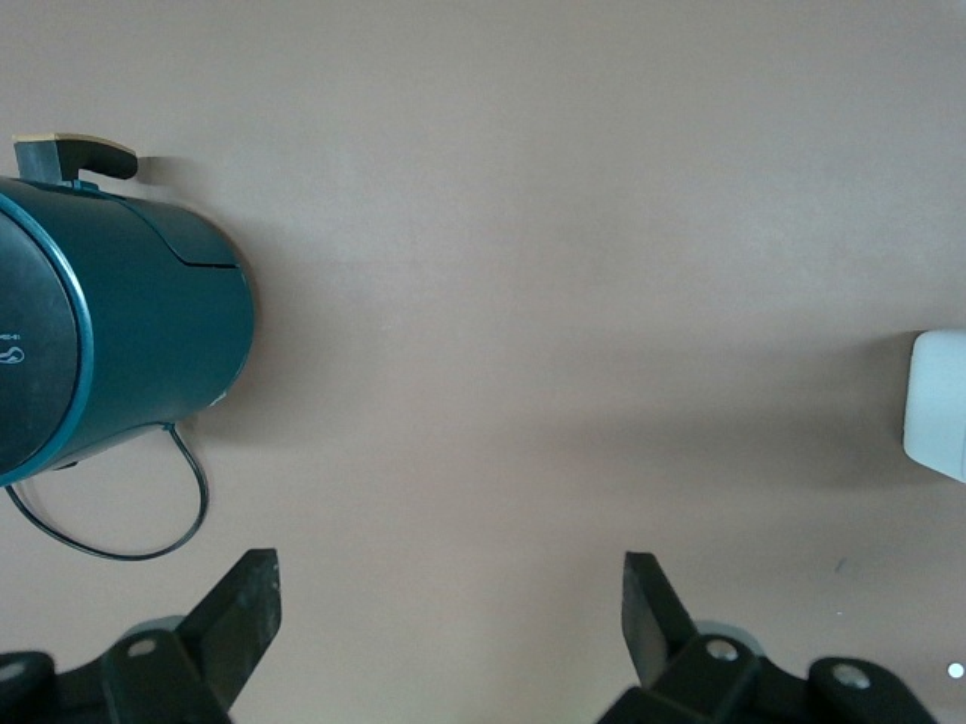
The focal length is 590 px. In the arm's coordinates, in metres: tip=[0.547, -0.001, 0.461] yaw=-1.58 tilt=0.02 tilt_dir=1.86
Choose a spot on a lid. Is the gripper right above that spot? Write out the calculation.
Lid: at (38, 331)
Where the gripper would land: (487, 385)
Error right in the image ≈ -0.279 m
Error up in the image ≈ 0.072 m
Image right, in the arm's axes = (cos(yaw), sin(yaw)) = (cos(-1.58), sin(-1.58)) = (-0.009, -1.000)
Image up, in the arm's axes = (-sin(yaw), cos(yaw)) = (1.000, -0.009)
Move = error right * image right + error up * image up = -0.279 * (-0.009, -1.000) + 0.072 * (1.000, -0.009) = (0.075, 0.278) m
Goal = tip + move = (0.547, -0.001) + (0.075, 0.278) = (0.622, 0.277) m
Length of the move = sqrt(0.075^2 + 0.278^2) = 0.288 m
Lined up (within 0.02 m)? 0.288 >= 0.02, so no
